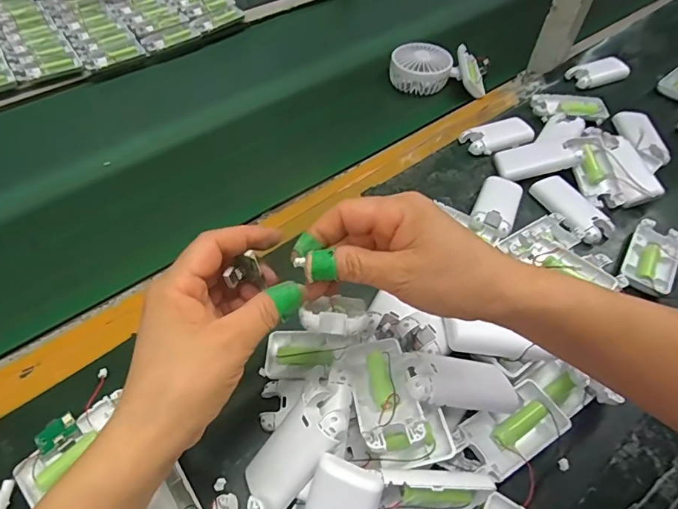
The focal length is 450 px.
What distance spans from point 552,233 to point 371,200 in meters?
0.32

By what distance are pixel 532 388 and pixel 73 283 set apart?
1.562 ft

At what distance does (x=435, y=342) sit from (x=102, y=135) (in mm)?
590

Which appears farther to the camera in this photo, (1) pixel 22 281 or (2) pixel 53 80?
(2) pixel 53 80

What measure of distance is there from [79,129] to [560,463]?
0.72 m

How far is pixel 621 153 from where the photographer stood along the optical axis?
0.56m

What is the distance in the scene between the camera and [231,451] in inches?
13.94

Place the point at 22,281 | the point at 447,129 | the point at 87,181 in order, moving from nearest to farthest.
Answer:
the point at 22,281
the point at 87,181
the point at 447,129

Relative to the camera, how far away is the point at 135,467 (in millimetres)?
198

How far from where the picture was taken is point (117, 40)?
2.229ft

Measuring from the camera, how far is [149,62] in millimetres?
690

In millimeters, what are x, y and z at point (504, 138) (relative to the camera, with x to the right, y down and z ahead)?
(206, -145, 587)

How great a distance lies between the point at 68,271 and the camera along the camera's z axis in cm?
48.4

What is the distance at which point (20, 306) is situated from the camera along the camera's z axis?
1.521ft

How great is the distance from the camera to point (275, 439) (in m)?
0.34

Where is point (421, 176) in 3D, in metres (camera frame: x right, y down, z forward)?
(0.099, -0.095, 0.561)

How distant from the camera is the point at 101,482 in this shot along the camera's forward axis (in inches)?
7.52

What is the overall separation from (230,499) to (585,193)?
489mm

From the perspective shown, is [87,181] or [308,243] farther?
[87,181]

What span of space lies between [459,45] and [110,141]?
1.800 ft

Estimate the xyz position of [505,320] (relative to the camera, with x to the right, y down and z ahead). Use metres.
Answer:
(0.095, 0.038, 0.269)

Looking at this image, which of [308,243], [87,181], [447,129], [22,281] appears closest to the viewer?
[308,243]

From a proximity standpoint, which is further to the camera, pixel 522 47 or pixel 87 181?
pixel 522 47
